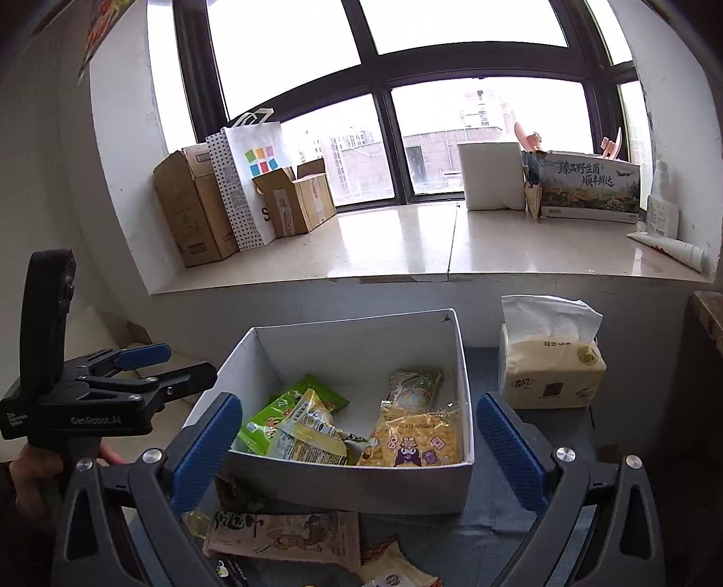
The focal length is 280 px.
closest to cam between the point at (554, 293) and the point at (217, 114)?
point at (554, 293)
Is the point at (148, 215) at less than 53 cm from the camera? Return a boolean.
false
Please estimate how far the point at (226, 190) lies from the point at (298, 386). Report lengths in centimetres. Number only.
67.3
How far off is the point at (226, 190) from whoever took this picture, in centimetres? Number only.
76.0
